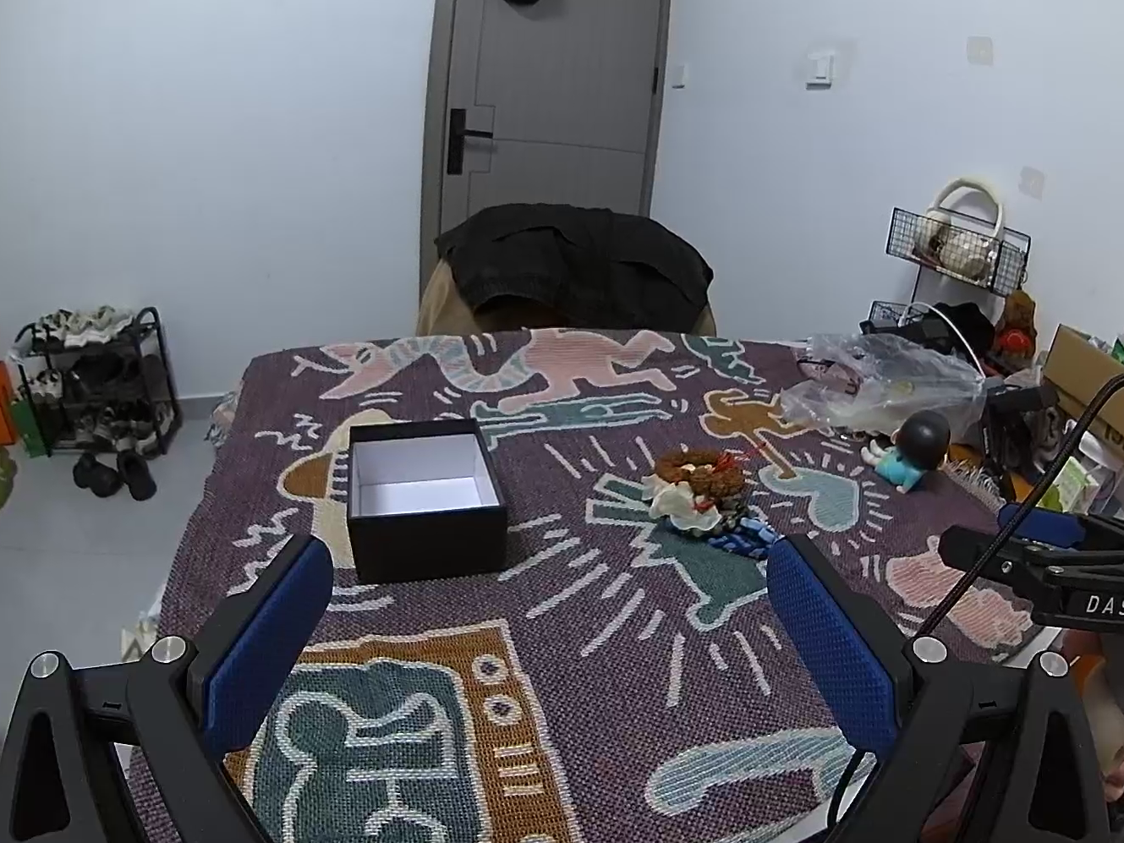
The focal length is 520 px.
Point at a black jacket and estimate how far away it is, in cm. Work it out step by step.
Position in the image: (576, 259)
Edge pixels: (437, 249), (710, 283)
Size in the image = sqrt((710 - 437)^2 + (283 - 249)^2) = 275 px
Actual size: about 50.0 cm
Distance = focal length * actual size / size in the image = 520 * 50.0 / 275 = 94.5 cm
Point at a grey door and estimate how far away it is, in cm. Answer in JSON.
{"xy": [559, 68], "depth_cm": 162.7}
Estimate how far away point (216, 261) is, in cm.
154.1
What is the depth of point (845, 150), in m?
1.03
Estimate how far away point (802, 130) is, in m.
1.15
